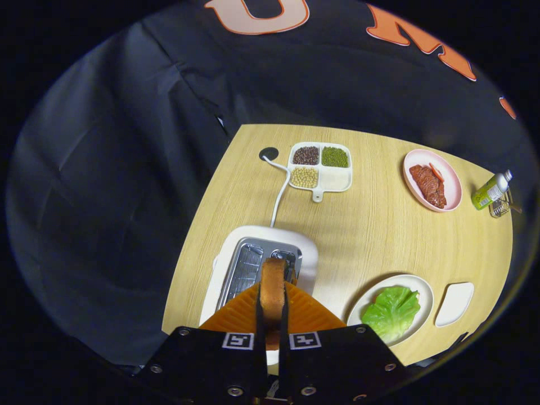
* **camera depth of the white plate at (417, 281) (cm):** 25.1
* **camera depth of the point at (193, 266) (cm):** 40.2
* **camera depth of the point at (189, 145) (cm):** 75.5
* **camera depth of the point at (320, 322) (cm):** 7.7
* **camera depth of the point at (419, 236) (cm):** 31.7
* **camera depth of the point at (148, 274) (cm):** 65.5
